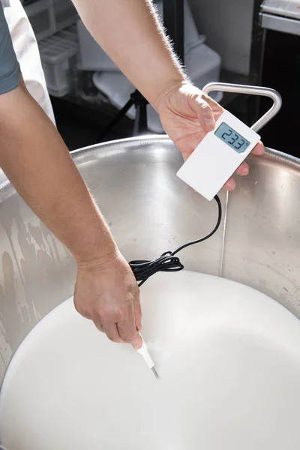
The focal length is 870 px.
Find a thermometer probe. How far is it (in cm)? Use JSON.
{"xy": [147, 357], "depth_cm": 136.7}
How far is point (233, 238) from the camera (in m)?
1.532
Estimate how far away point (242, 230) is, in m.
1.513
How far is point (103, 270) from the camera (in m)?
1.217
